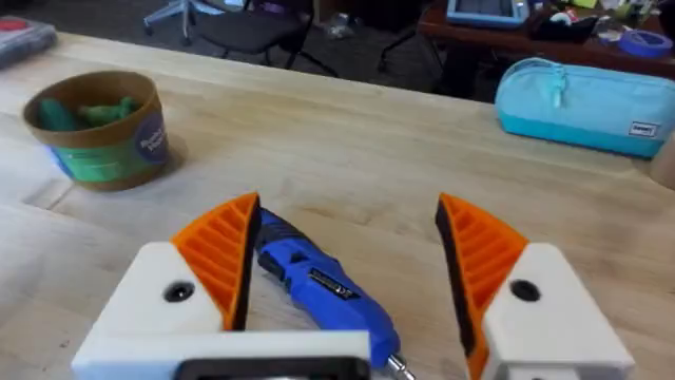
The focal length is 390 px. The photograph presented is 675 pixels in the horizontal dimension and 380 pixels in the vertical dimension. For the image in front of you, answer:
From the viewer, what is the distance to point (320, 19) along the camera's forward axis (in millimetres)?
2857

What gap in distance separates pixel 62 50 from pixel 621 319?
3.533 ft

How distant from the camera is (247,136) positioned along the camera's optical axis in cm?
63.1

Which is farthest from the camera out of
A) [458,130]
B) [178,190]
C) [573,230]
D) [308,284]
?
[458,130]

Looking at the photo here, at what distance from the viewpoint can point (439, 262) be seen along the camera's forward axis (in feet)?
1.573

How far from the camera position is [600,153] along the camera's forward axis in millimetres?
578

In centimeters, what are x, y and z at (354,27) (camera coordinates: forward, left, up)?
(282.7, -9.4, 114.9)

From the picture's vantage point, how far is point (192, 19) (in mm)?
2677

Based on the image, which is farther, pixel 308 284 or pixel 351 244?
pixel 351 244

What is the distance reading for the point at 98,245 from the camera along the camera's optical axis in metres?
0.515

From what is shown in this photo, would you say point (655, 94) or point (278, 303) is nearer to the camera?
point (278, 303)

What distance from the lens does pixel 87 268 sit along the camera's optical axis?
49.4 cm

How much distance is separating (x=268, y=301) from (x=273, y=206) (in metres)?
0.137

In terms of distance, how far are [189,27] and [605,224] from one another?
2812mm

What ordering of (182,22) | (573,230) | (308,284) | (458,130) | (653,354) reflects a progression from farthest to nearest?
(182,22)
(458,130)
(573,230)
(653,354)
(308,284)

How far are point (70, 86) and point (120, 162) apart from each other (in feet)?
0.426

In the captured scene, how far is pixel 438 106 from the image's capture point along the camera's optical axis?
2.162 ft

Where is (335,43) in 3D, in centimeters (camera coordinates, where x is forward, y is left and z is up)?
(269.5, 4.3, 98.4)

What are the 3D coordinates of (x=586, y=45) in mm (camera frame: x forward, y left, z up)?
(1126, -716, 406)

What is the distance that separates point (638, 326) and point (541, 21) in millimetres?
1043

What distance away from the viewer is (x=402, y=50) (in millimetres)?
2607

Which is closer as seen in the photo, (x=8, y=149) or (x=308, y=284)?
(x=308, y=284)

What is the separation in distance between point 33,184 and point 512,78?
0.736m
